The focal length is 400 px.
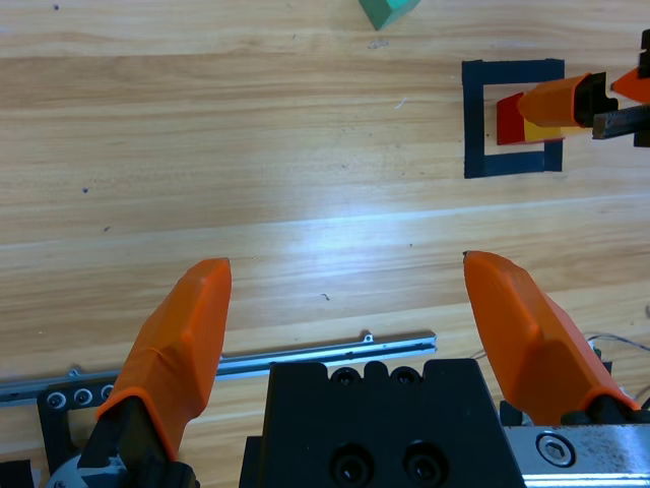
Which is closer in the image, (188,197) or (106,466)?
(106,466)

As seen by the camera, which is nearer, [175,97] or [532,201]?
[175,97]

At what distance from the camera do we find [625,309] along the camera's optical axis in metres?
0.415

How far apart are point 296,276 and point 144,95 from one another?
0.192m

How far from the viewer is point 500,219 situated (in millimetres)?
379

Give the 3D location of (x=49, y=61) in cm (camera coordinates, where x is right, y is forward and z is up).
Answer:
(-20.9, 30.1, 14.1)

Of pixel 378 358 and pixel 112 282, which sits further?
pixel 378 358

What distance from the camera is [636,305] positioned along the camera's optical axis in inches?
16.41

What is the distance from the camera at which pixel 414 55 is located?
34.5cm

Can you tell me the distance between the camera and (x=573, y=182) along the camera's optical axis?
386 millimetres

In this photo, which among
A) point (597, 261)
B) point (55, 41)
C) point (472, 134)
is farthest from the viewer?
point (597, 261)

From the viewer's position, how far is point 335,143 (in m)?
0.344

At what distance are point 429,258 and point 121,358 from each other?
28.5 centimetres

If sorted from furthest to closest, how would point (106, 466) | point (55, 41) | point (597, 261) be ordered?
point (597, 261)
point (55, 41)
point (106, 466)

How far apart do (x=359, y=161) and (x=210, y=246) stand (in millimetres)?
147

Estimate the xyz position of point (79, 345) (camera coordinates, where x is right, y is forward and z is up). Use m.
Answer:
(-0.204, 0.331, -0.082)

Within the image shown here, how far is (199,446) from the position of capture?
36.0 centimetres

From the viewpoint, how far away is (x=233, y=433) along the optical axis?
14.32 inches

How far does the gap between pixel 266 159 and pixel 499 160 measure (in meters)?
0.214

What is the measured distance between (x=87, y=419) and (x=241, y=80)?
31.4 centimetres

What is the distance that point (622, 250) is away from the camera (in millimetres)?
405

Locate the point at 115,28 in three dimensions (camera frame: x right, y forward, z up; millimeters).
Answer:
(-161, 305, 169)

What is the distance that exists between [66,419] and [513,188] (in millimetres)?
442
